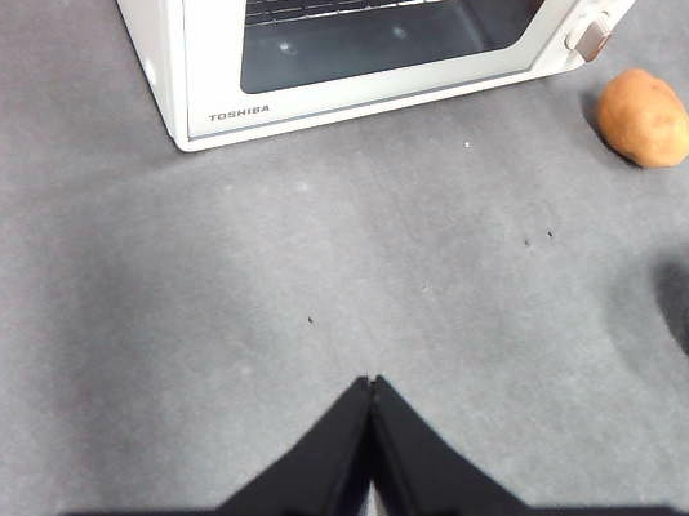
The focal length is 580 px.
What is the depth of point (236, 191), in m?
0.427
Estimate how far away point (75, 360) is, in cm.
35.5
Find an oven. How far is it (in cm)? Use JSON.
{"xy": [373, 34], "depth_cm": 48.5}
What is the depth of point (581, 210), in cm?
50.2
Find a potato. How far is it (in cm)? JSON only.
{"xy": [644, 119], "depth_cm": 50.6}
